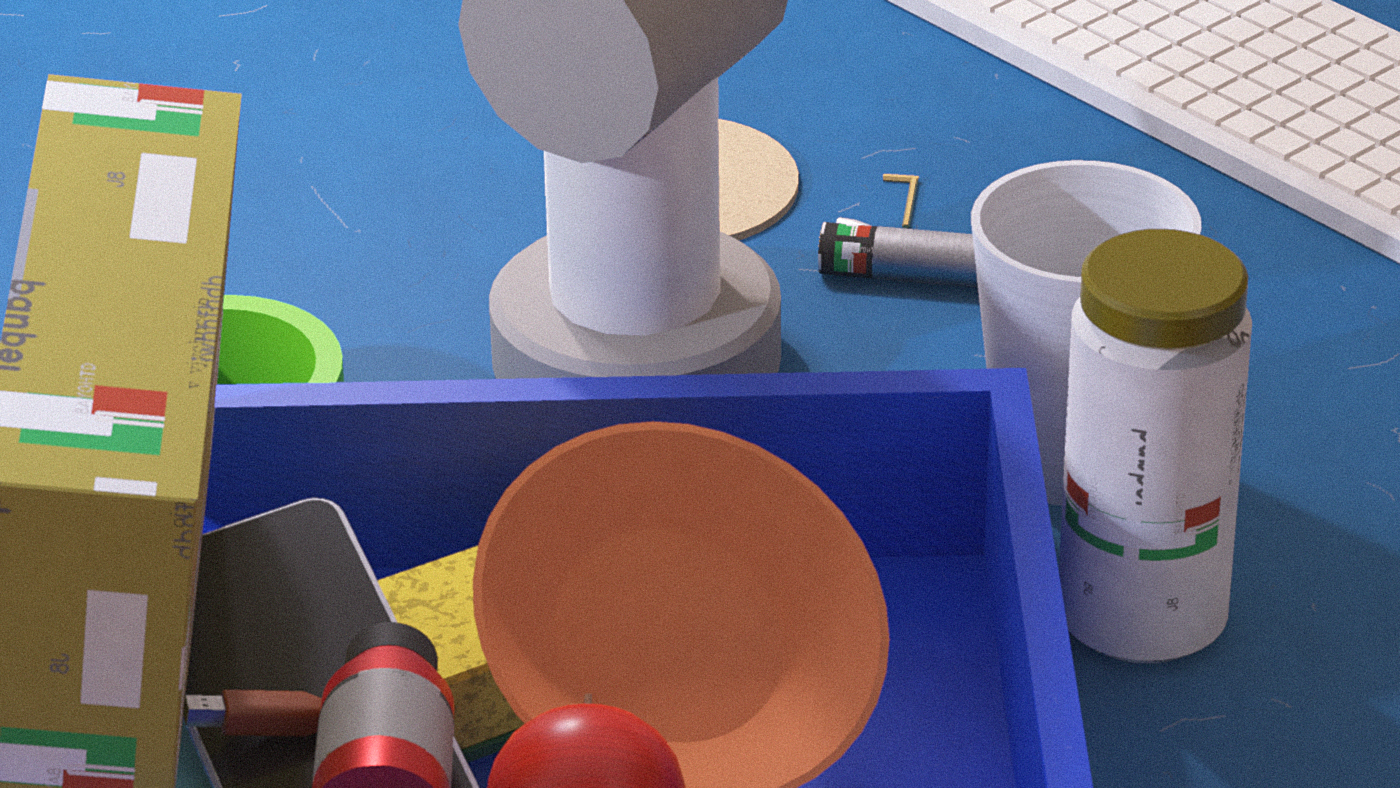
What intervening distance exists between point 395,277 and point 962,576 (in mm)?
299

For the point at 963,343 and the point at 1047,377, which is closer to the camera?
the point at 1047,377

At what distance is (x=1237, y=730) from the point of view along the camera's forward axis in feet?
4.314

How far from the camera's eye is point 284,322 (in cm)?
144.4

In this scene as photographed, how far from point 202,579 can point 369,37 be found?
0.482m

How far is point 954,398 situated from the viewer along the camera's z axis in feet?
4.442

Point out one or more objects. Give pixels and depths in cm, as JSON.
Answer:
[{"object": "hex key", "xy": [910, 196], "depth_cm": 159.6}, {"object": "battery", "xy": [897, 254], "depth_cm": 153.5}]

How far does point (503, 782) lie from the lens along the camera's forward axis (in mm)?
1176

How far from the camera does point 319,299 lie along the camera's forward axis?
1.543m

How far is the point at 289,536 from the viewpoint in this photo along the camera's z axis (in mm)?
1302

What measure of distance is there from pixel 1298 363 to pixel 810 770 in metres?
0.346

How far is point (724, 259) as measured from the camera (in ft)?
4.917

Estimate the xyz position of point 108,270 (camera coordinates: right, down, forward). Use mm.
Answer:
(-179, -37, 1167)

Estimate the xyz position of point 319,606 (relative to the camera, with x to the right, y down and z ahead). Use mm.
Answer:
(-126, 71, 1282)

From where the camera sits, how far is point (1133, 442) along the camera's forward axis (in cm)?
128.7

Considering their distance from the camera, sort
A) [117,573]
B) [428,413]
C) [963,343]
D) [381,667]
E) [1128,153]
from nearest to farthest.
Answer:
[117,573]
[381,667]
[428,413]
[963,343]
[1128,153]

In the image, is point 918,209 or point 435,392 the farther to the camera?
point 918,209

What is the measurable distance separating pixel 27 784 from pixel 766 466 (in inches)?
11.04
